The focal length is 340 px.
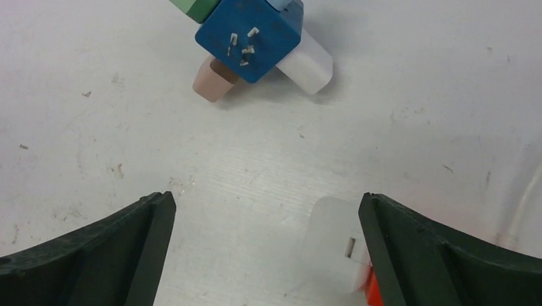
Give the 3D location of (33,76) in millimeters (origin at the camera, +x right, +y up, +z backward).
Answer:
(-271, 87, -382)

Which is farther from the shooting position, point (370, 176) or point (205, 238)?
point (205, 238)

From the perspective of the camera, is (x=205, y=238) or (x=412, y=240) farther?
(x=205, y=238)

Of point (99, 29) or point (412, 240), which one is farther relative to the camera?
point (99, 29)

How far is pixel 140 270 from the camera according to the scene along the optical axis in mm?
114

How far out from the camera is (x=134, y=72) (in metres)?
0.352

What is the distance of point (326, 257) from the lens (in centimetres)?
25.1

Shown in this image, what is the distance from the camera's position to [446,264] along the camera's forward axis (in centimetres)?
7.9

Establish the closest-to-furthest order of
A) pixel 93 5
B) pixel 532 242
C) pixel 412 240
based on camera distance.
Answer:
pixel 412 240 → pixel 532 242 → pixel 93 5

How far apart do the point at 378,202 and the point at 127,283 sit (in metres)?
0.093

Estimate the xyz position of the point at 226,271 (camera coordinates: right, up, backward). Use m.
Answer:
(-0.038, -0.104, -0.290)

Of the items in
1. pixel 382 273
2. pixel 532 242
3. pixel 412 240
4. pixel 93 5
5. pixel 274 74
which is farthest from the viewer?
pixel 93 5

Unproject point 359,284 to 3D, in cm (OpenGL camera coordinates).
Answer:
(6.2, -9.2, -23.1)

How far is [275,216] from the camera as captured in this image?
0.952 feet

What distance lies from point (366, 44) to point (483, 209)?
0.169 m

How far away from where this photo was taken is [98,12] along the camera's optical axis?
37.9cm

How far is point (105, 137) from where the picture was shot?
0.344m

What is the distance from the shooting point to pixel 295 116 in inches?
11.96

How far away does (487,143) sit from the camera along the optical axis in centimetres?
26.4

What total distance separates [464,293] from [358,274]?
170 mm

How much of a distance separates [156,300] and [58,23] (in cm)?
33.1

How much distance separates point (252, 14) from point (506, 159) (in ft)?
0.733

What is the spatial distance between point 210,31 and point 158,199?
0.508ft
